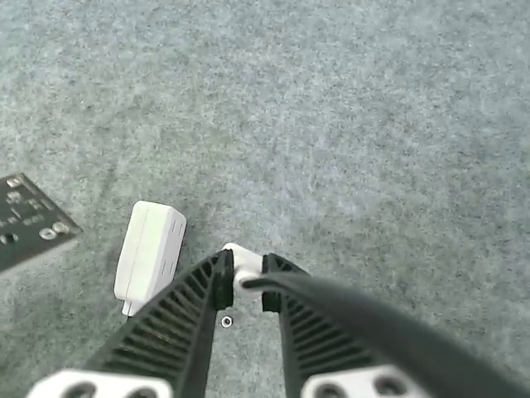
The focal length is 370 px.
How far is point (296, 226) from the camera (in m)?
0.215
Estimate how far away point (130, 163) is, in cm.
23.4
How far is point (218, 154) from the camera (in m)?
0.231
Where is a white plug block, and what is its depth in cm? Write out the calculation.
Position in the image: (150, 247)
Edges: (121, 253), (175, 268)
Apparent size = sqrt((175 - 121)**2 + (268 - 253)**2) = 56 px
Real size ~ 3.0 cm
Depth = focal length * real size / apparent size = 370 * 3.0 / 56 = 19.8 cm
